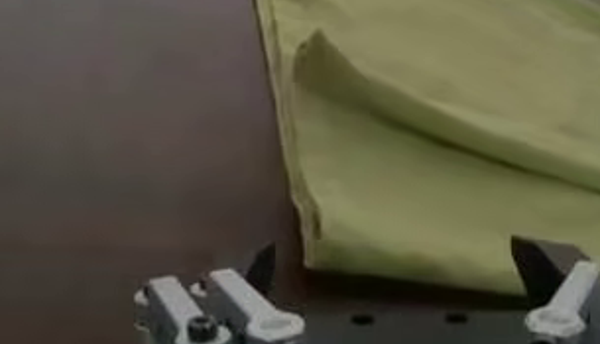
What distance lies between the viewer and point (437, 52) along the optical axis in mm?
392

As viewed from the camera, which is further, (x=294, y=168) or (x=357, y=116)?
(x=357, y=116)

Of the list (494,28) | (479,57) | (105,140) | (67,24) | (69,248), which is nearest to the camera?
(69,248)

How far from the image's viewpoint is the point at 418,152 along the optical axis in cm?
30.9

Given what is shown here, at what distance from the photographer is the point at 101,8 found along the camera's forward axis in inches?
12.36

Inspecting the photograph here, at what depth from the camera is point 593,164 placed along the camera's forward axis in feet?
1.098

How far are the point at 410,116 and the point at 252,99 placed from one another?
77mm

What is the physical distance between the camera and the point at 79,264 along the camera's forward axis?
21.5cm

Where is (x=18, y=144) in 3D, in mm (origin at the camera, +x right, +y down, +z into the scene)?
(-99, -11, 241)

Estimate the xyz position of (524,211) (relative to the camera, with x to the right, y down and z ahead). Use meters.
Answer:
(0.107, 0.019, 0.301)

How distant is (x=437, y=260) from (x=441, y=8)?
232mm

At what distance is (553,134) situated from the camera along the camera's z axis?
0.361 m

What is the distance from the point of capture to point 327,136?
29.6 centimetres

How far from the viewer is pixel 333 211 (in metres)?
0.257

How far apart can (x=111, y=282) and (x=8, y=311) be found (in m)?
0.029

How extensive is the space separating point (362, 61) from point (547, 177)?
0.116m

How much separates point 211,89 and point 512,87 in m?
0.197

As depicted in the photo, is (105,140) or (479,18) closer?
(105,140)

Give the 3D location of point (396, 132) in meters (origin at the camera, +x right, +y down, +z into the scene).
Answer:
(0.048, -0.019, 0.314)

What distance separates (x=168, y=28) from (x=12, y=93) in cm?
8.7

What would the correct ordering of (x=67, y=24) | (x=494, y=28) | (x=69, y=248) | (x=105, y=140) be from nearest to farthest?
1. (x=69, y=248)
2. (x=105, y=140)
3. (x=67, y=24)
4. (x=494, y=28)

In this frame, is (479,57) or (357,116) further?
(479,57)

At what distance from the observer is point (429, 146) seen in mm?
314
